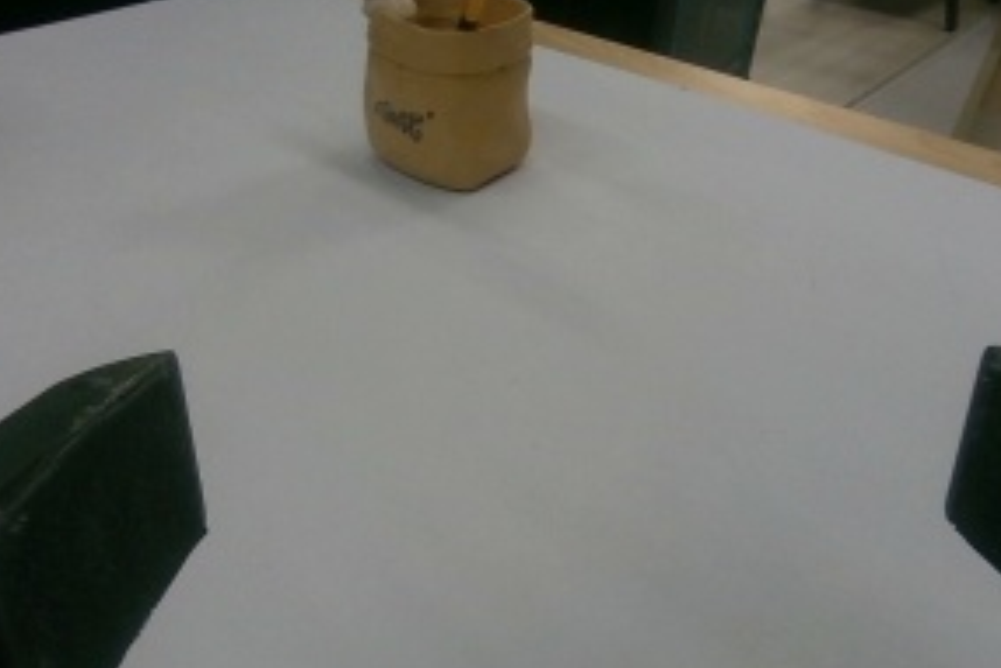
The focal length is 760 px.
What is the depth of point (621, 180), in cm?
39.0
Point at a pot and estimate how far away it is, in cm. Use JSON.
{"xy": [453, 99], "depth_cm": 34.5}
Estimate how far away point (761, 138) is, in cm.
43.6
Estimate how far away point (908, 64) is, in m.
2.60
